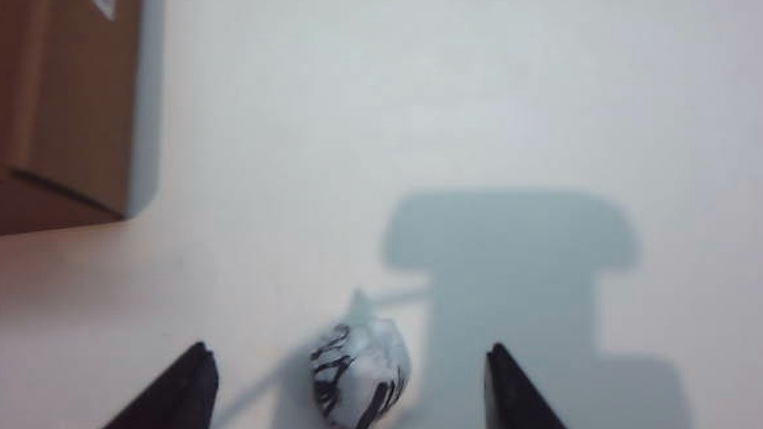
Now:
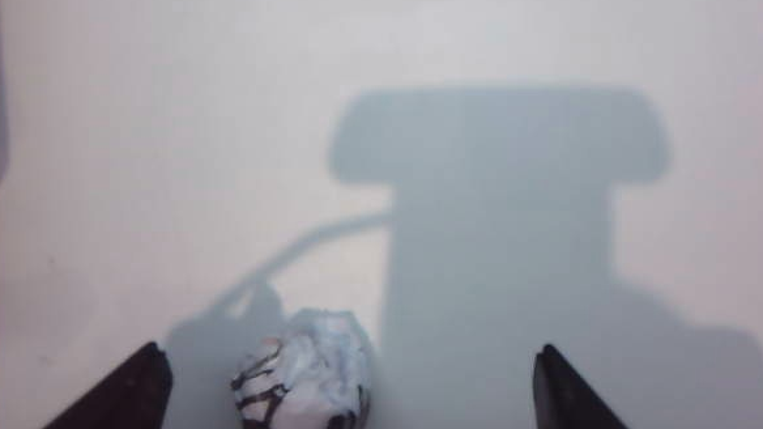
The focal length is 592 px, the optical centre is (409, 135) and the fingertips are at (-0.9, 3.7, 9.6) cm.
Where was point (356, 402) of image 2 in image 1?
[396, 376]
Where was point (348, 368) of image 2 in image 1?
[391, 353]
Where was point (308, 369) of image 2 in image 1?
[366, 349]
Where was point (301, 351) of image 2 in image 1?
[361, 337]
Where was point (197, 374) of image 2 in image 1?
[289, 351]
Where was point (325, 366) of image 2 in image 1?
[377, 348]
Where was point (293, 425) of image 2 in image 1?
[353, 385]
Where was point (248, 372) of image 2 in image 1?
[324, 347]
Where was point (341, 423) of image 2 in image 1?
[385, 390]
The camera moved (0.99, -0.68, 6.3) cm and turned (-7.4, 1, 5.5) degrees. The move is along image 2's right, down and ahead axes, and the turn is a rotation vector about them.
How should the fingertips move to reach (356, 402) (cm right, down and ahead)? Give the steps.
In image 1: (396, 376)
Lens distortion: small
Without the rotation = (396, 376) rotated by (7.4, -1, -5.5) degrees = (405, 292)
Disparity in y = 292 - 402 = -110 px
Pixels from centre = 292 - 135 = 157 px
Depth = (focal length × move down - pixels from centre × move ahead) / disparity = (592 × (-0.68) - 157 × 6.3) / (-110) = (-402.56 - 989.1) / (-110) = -1391.66 / (-110) = 12.7 cm
Right of the camera = (x - centre x) × depth / focal length = (356 - 409) × 12.7 / 592 = -1.1 cm
Down from the camera = (y - centre y) × depth / focal length = (402 - 135) × 12.7 / 592 = 5.7 cm
From the fingertips = (right, down, depth) - fingertips = (-1.1, 5.7, 12.7) - (-0.9, 3.7, 9.6) = (-0.2, 2.0, 3.1) cm
Is that point where the fingertips would close? no
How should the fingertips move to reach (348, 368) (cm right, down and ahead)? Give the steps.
In image 1: (391, 353)
Lens distortion: small
Without the rotation = (391, 353) rotated by (7.4, -1, -5.5) degrees = (398, 271)
Disparity in y = 271 - 368 = -97 px
Pixels from centre = 271 - 135 = 136 px
Depth = (focal length × move down - pixels from centre × move ahead) / disparity = (592 × (-0.68) - 136 × 6.3) / (-97) = (-402.56 - 856.8) / (-97) = -1259.36 / (-97) = 13.0 cm
Right of the camera = (x - centre x) × depth / focal length = (348 - 409) × 13.0 / 592 = -1.3 cm
Down from the camera = (y - centre y) × depth / focal length = (368 - 135) × 13.0 / 592 = 5.1 cm
From the fingertips = (right, down, depth) - fingertips = (-1.3, 5.1, 13.0) - (-0.9, 3.7, 9.6) = (-0.4, 1.4, 3.4) cm
Is that point where the fingertips would close? no
